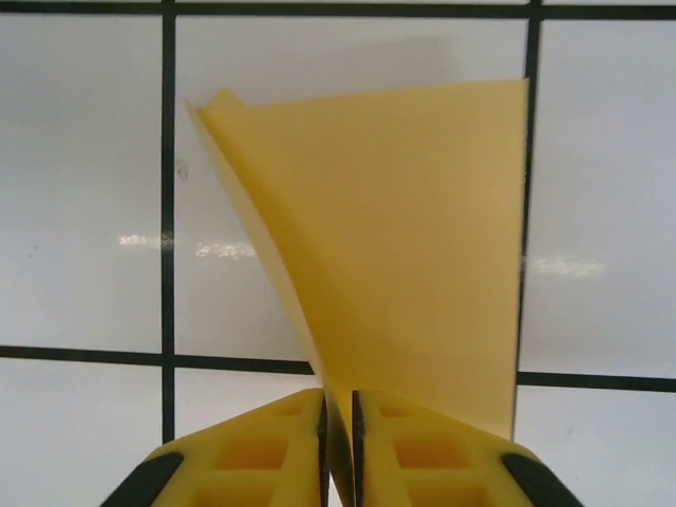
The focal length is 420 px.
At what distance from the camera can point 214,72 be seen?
116mm

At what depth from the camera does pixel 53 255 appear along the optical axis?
0.403 ft

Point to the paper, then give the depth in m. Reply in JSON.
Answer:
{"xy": [423, 243], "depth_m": 0.115}

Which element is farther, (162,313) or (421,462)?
(162,313)

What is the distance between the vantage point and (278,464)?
0.07 meters

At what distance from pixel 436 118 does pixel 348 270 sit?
0.05 m

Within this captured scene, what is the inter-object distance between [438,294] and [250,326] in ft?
0.18

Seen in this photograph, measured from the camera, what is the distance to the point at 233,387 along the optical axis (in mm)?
123

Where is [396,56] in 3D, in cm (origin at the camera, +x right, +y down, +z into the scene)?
(1.6, -5.4, 11.3)

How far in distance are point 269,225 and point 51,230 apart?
0.07 m

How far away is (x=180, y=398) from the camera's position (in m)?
0.12

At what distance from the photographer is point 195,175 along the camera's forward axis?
0.389 feet

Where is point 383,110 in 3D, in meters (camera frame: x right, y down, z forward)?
(0.013, -0.040, 0.113)

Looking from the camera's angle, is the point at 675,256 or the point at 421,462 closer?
the point at 421,462

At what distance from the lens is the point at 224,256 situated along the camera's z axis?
12.0cm

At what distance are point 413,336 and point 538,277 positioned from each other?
0.04 metres

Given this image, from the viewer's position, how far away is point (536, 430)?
0.12 metres
